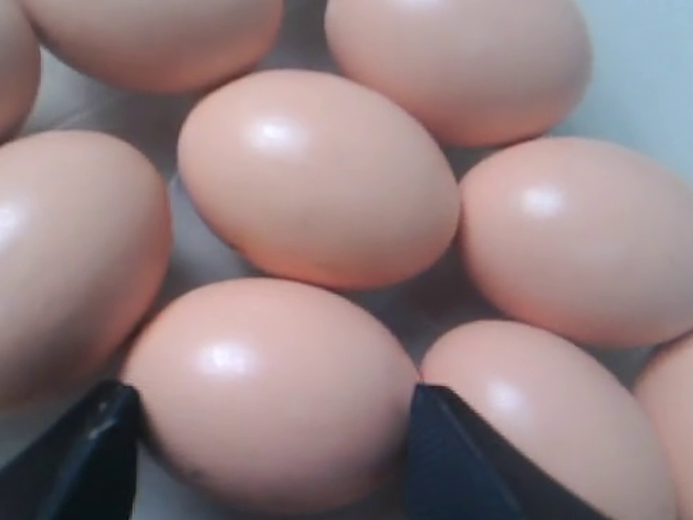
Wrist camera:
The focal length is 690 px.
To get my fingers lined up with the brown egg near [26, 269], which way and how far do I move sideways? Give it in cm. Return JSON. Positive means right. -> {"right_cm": -4}
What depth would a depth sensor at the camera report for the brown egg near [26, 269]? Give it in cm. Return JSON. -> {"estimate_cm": 10}
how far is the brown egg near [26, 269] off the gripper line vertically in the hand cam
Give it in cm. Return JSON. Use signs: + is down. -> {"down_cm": -3}
